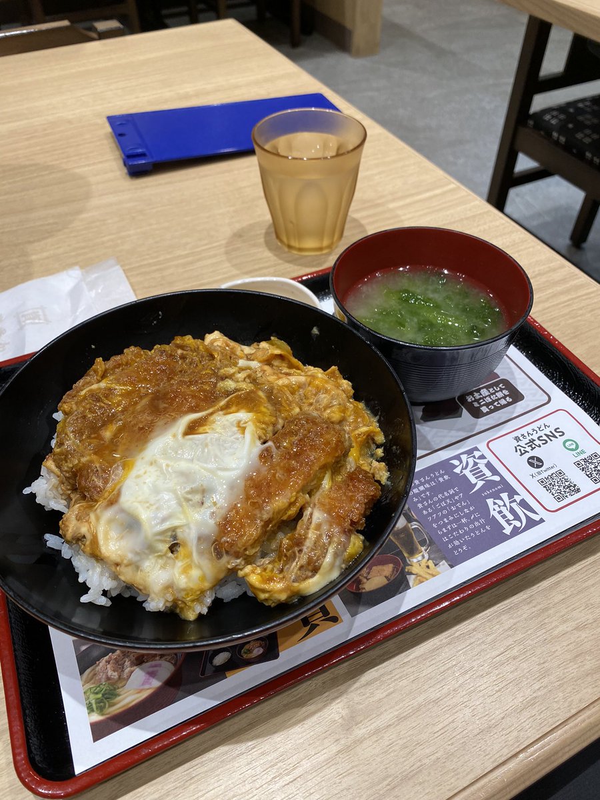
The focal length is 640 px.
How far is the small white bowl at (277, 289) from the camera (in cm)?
42.8
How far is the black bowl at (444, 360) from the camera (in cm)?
38.6
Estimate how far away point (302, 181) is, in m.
0.488
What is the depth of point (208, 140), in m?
0.601
